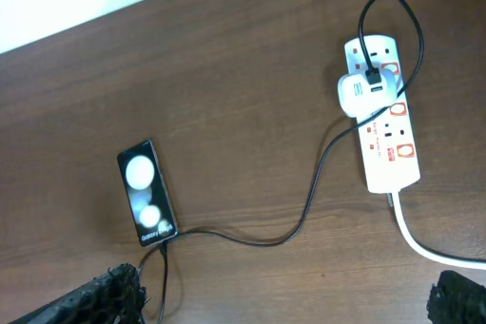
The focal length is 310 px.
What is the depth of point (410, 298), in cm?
39.5
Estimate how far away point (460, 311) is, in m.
0.082
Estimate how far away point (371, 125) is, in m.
0.399
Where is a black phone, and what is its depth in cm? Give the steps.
Location: (137, 160)
Edge pixels: (134, 146), (160, 241)
Span in the image = √((160 − 134)² + (241 − 146)²) = 98 px
Actual span ≈ 16.4 cm
Depth = focal length × actual span / span in the image = 310 × 16.4 / 98 = 51.9 cm
